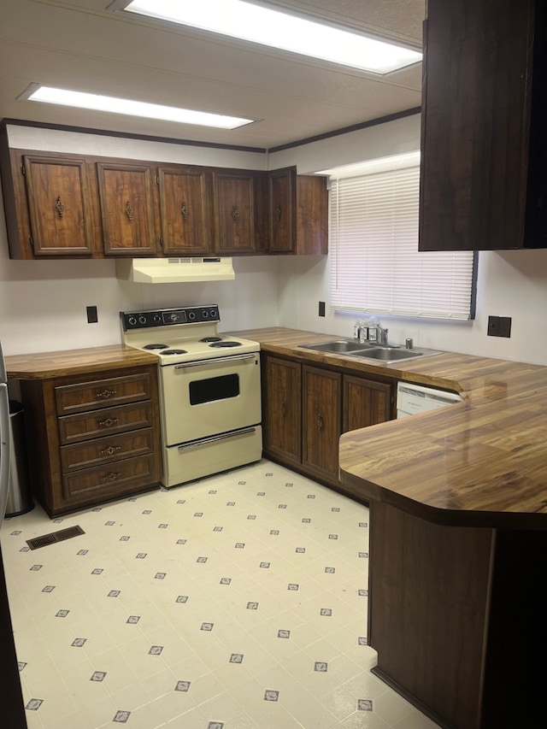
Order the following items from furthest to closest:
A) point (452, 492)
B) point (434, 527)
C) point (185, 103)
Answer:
point (185, 103)
point (434, 527)
point (452, 492)

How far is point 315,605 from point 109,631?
88cm

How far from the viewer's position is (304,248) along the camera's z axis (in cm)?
399

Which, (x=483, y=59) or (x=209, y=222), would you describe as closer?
(x=483, y=59)

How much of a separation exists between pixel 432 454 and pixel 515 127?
945 mm

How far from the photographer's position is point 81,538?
9.69 ft

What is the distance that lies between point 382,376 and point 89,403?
5.68ft

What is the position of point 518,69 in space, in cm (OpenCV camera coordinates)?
(66, -79, 143)

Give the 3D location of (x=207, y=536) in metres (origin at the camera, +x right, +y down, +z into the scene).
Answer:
(-0.37, 0.95, 2.96)

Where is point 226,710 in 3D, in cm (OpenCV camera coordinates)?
(-16, 119, 183)

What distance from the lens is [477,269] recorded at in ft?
10.1

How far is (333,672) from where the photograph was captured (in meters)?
1.99

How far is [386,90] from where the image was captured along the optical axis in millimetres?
2678

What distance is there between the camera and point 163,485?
3.60 meters

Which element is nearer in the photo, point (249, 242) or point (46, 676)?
point (46, 676)

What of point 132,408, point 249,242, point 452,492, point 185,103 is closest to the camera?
point 452,492

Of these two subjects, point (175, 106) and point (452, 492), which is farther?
point (175, 106)

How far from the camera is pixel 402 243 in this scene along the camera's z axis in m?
3.54

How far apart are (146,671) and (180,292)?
8.91 feet

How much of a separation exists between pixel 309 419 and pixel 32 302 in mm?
1978

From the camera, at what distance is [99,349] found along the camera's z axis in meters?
3.65

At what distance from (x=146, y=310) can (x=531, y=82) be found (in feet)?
9.86

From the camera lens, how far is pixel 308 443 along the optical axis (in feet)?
11.8
